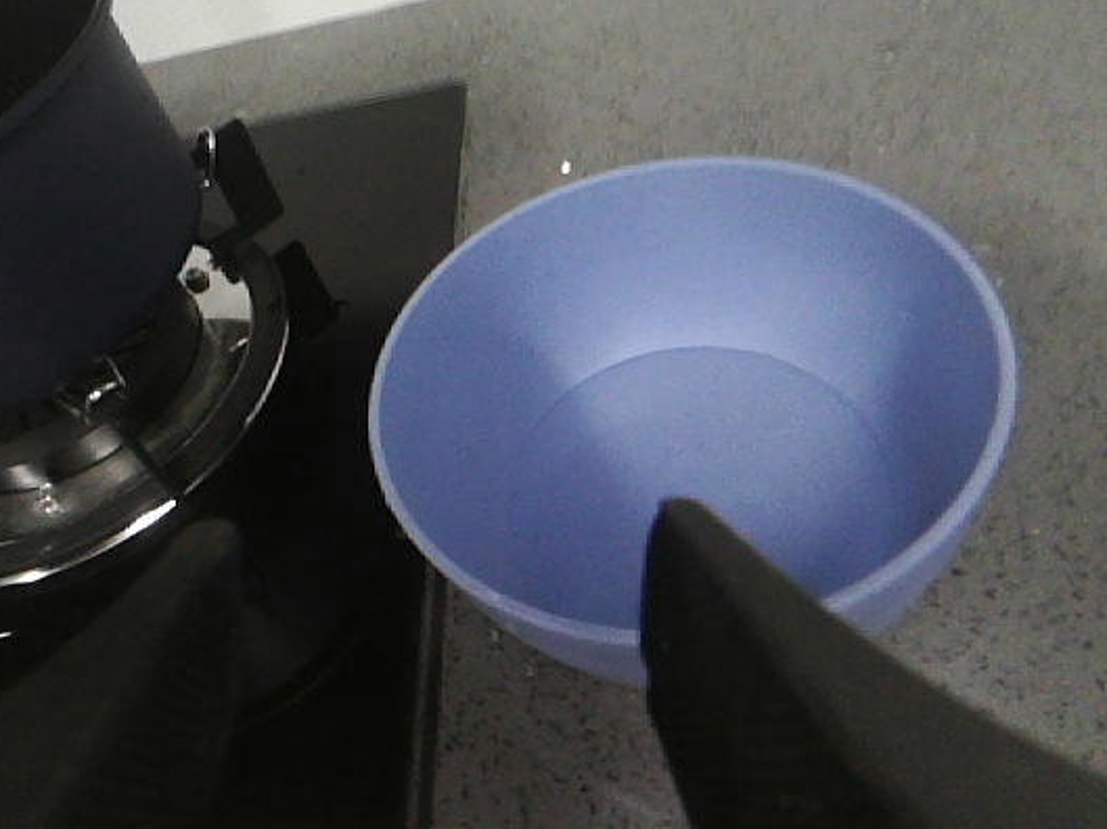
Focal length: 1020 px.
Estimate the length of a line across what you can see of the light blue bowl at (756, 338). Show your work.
Physical size ≈ 14.3 cm
Edges: (381, 482), (1012, 340)
Size in the image = √((1012 − 381)² + (482 − 340)²) = 647 px
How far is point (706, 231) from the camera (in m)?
0.306
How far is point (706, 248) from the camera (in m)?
0.308
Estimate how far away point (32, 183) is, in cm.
27.7
